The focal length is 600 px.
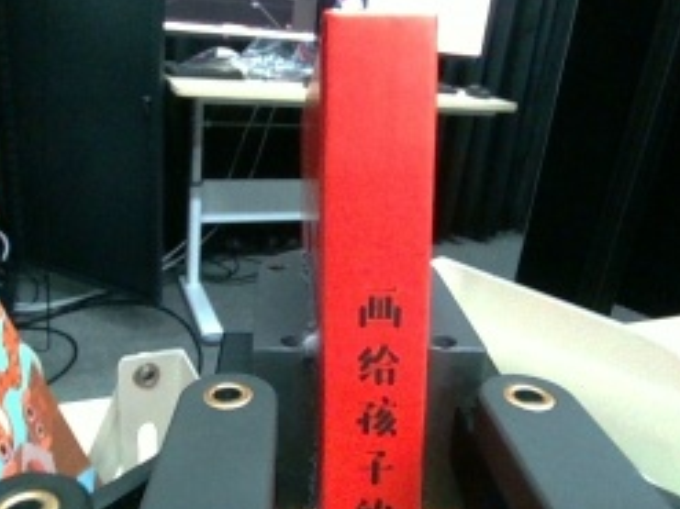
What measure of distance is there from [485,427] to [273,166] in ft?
7.61

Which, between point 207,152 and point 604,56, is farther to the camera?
point 207,152

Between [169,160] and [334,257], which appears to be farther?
[169,160]

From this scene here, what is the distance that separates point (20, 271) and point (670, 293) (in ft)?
6.72

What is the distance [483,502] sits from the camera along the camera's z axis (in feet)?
0.24

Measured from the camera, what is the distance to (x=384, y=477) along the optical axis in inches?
2.78

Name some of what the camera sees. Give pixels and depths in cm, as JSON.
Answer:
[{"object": "red book", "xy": [375, 273], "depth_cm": 6.8}]

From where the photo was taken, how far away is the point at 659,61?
5.285ft

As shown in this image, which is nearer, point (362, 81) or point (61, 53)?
point (362, 81)

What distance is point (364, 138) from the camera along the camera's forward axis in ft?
0.22

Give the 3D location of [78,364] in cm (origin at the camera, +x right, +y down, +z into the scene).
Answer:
(-74.0, 31.1, 162.5)

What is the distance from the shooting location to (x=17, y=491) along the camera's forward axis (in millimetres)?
55

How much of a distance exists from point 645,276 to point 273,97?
1.17 meters

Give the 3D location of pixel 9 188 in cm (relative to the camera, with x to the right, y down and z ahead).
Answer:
(-106.3, -21.3, 183.4)

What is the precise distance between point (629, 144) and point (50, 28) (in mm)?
1623

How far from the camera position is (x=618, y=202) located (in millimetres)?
1738

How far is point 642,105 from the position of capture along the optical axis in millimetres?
1654

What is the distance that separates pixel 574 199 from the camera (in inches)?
67.63
